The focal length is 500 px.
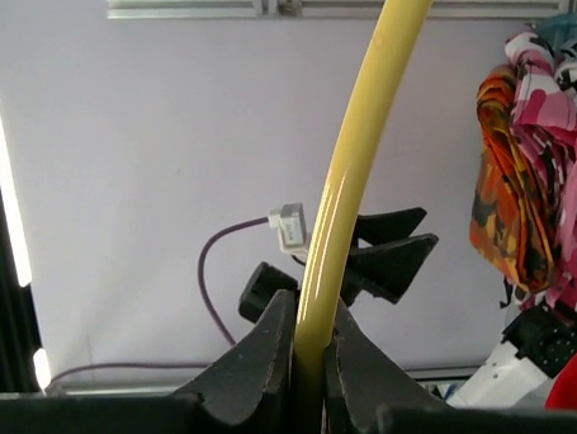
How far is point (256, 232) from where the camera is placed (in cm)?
90.9

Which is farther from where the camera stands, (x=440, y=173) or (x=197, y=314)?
(x=197, y=314)

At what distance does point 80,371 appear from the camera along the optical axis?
989 millimetres

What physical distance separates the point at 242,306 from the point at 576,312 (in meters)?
0.444

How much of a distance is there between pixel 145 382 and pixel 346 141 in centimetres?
102.3

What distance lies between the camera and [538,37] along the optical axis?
66.9cm

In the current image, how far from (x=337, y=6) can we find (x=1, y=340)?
2705 mm

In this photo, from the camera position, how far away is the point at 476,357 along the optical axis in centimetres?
101.1

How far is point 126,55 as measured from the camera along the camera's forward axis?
79.6cm

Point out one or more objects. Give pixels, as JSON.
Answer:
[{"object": "hanger", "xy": [355, 169]}]

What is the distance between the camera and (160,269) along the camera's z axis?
3.036 feet

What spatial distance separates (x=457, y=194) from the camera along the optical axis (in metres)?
0.891

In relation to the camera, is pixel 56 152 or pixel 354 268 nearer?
pixel 354 268

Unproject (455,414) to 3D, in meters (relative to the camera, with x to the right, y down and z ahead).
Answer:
(0.011, 0.014, 0.033)

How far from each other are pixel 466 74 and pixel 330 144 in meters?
0.256

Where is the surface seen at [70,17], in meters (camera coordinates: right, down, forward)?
(-0.330, -0.304, 0.776)

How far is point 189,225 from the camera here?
2.944 ft

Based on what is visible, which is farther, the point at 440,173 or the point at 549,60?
the point at 440,173
